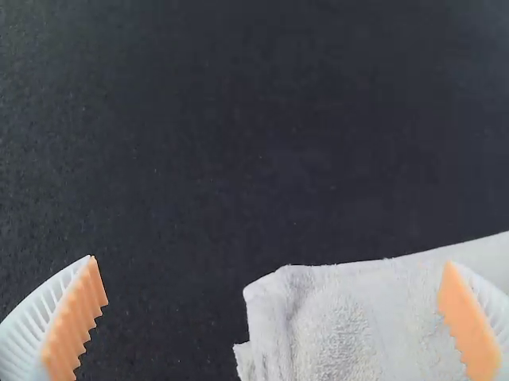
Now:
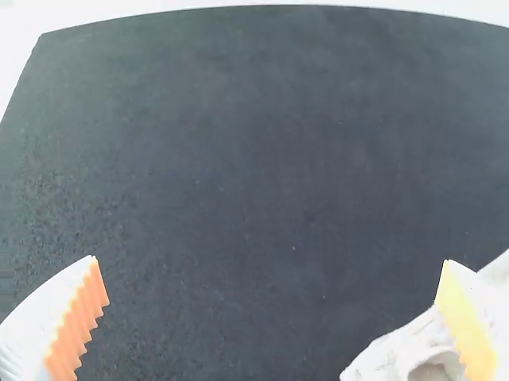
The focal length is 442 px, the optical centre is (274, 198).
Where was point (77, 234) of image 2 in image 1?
[32, 123]
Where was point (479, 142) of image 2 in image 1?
[488, 43]
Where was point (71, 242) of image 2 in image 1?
[25, 133]
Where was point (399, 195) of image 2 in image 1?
[411, 83]
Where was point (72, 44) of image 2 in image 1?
out of view
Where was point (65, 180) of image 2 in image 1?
[23, 65]
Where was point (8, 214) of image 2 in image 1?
out of view
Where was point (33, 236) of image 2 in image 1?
out of view
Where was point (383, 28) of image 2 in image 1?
out of view
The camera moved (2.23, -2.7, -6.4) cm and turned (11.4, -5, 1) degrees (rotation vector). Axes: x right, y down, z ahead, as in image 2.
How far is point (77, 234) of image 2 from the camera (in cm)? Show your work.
Match in image 1: (32, 123)
Lens distortion: too large to triangulate
Estimated depth ~ 34.2 cm
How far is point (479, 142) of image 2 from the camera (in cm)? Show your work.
Match in image 1: (488, 43)
Lens distortion: too large to triangulate
Estimated depth ~ 46.2 cm
